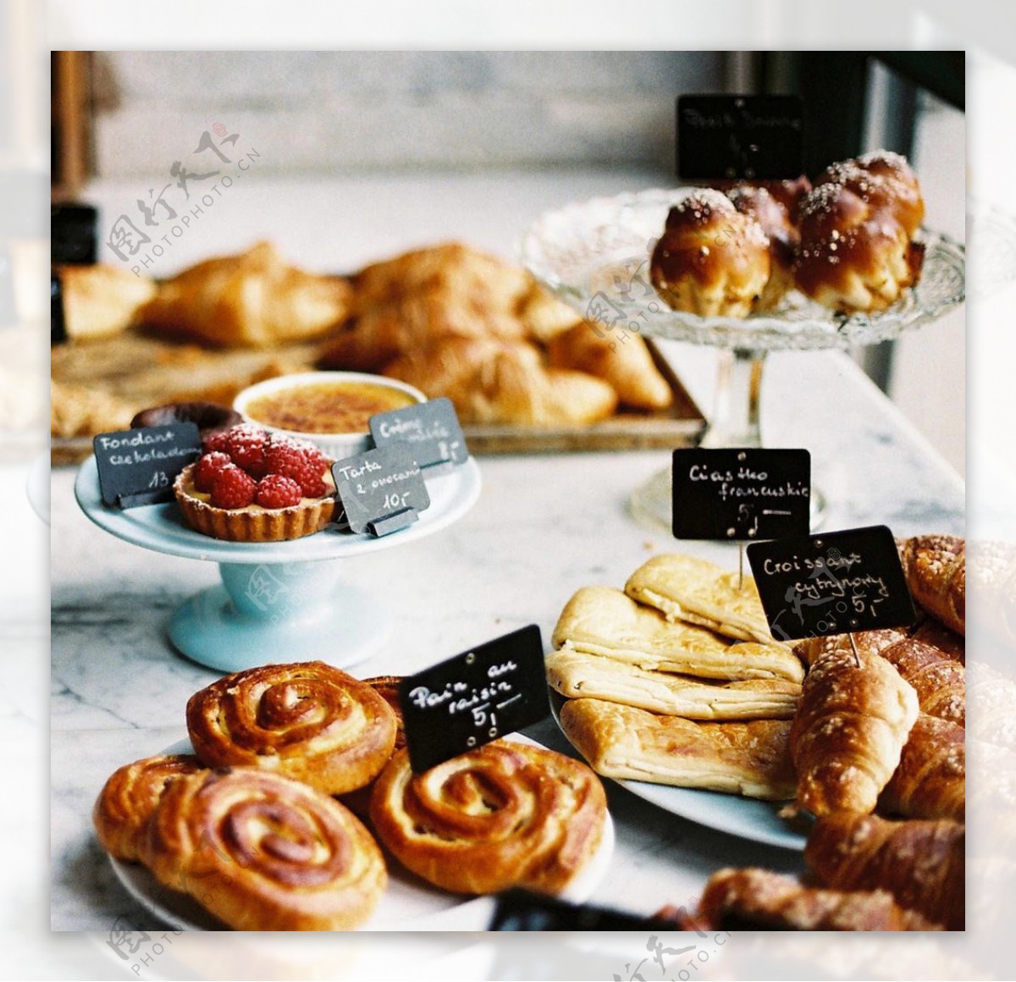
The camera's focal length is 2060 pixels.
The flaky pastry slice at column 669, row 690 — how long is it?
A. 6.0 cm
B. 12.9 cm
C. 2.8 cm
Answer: B
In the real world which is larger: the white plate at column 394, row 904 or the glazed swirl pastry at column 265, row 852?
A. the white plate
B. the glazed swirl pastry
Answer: A
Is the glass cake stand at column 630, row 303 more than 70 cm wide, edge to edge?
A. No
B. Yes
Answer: A
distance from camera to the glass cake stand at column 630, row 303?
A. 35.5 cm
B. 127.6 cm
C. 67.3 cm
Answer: B
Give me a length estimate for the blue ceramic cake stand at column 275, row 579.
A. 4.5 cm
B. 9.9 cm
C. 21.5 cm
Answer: C
